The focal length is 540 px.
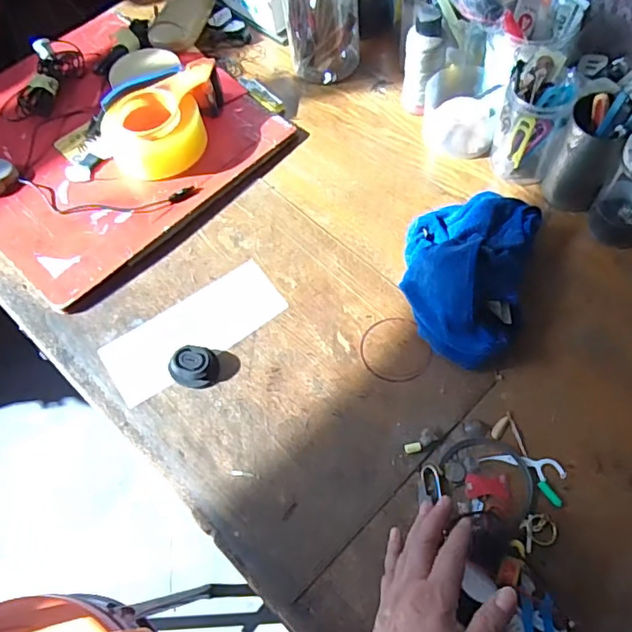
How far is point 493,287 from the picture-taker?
53.8cm

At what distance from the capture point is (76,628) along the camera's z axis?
726mm

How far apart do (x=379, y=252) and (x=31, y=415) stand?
3.621 ft

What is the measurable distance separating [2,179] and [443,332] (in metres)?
0.588

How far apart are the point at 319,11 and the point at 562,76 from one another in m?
0.315

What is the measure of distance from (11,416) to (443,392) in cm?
118.1

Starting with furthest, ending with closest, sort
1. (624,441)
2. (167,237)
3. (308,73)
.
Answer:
(308,73) → (167,237) → (624,441)

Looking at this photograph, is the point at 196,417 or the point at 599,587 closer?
the point at 599,587

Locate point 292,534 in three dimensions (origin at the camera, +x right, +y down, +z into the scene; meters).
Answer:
(-0.021, 0.195, 0.485)

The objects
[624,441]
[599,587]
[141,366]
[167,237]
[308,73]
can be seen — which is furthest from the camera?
[308,73]

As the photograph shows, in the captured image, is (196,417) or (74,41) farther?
(74,41)

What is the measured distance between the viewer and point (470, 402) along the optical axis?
536 mm

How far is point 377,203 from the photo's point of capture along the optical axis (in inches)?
26.36

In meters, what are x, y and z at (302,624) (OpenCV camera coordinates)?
(-0.011, 0.255, 0.450)

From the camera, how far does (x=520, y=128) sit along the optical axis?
0.598 meters

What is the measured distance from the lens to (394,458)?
0.515 metres

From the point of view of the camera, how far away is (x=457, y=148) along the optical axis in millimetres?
684

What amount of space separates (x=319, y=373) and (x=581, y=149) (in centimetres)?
35.8

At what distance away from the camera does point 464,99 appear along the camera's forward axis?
70.4 cm

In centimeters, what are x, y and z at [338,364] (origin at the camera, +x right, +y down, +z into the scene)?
(2.3, 5.1, 56.9)

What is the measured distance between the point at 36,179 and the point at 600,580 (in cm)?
75.9

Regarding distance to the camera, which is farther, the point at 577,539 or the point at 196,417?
the point at 196,417

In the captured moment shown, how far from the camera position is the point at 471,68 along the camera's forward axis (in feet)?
2.242
